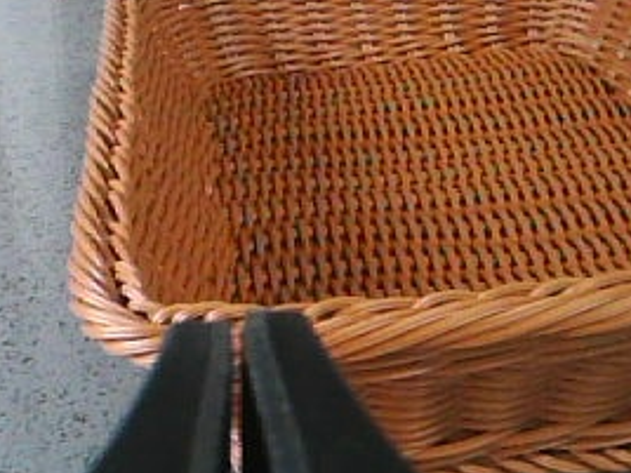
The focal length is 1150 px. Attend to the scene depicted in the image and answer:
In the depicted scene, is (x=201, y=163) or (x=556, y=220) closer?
(x=556, y=220)

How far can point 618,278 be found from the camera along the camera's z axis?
0.24m

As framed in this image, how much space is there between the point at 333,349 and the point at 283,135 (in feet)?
0.79

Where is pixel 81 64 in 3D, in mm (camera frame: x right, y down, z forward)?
(-124, -90, 599)

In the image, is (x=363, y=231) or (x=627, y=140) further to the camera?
(x=627, y=140)

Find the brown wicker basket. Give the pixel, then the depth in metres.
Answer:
(493,156), 0.435 metres

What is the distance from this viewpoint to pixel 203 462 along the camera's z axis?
3.37 inches

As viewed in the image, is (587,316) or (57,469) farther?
(57,469)

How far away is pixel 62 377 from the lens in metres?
0.34

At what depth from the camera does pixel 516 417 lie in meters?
0.27

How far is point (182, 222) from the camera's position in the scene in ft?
1.14

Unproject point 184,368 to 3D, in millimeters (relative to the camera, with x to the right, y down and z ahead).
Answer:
(-11, 11, 101)

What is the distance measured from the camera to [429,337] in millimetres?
234

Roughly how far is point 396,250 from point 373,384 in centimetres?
13.2

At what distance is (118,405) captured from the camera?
329mm

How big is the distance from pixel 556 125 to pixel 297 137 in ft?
0.33

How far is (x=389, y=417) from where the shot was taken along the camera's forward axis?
0.26 metres
